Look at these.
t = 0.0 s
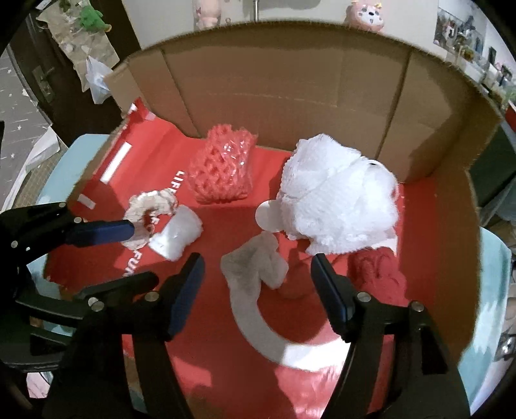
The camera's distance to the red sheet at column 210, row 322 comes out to 13.6 centimeters.
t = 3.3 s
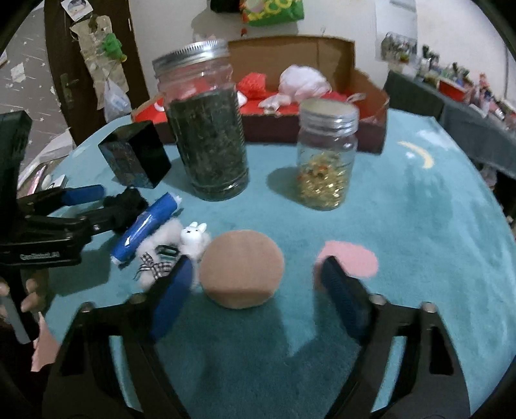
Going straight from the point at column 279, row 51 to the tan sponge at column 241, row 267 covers 42.9 centimeters.
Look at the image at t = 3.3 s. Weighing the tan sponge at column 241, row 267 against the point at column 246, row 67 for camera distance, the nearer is the tan sponge at column 241, row 267.
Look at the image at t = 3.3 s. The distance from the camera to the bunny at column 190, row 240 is 12.4 centimeters.
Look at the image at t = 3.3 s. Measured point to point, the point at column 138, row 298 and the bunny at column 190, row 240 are 6.1 centimeters apart.
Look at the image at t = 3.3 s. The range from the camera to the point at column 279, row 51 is 33.0 centimeters.
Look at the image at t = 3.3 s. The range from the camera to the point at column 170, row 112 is 11.9 centimeters.
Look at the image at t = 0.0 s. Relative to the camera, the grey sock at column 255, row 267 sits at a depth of 13.7 centimeters.
